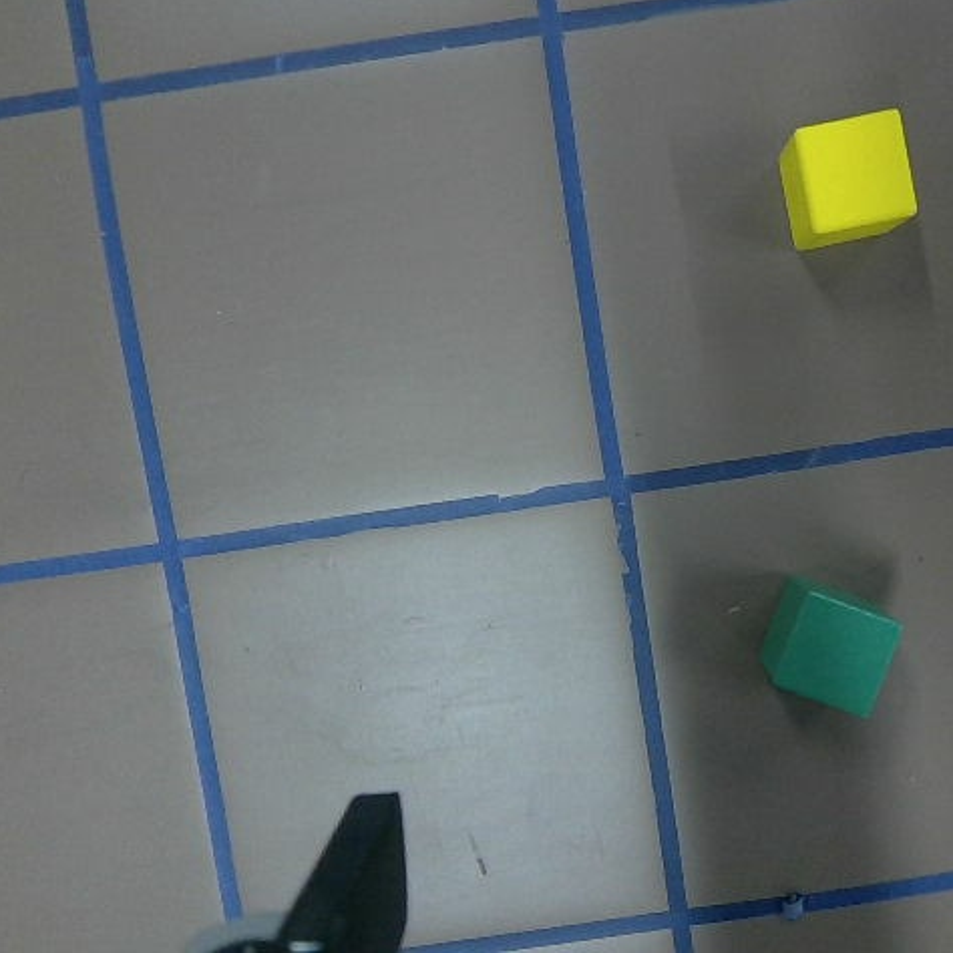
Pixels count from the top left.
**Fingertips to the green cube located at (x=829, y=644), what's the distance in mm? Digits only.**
301

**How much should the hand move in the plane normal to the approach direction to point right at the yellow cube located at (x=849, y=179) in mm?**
right 99, up 164

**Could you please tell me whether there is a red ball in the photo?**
No, there isn't.

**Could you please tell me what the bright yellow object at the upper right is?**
It is a yellow cube-shaped block.

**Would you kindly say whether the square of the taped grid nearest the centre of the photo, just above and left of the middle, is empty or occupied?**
That square is empty.

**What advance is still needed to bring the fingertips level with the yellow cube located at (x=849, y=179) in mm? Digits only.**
289

